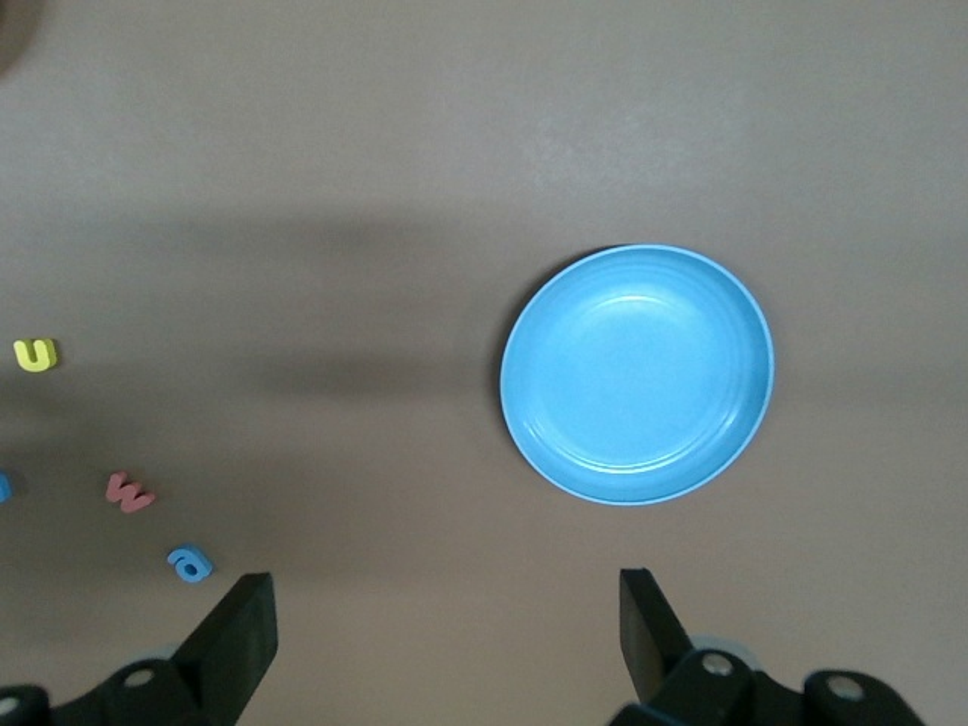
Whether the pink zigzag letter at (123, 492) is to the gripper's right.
no

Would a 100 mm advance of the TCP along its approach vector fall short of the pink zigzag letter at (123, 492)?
yes

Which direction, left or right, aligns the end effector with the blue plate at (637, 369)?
right

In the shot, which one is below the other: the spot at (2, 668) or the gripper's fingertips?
the spot at (2, 668)

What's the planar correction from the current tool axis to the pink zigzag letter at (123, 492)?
0.275 m left, 0.075 m down

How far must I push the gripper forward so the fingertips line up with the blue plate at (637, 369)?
0.278 m

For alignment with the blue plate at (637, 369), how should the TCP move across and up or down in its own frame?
0.126 m right, 0.024 m up

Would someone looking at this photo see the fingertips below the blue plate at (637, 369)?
yes

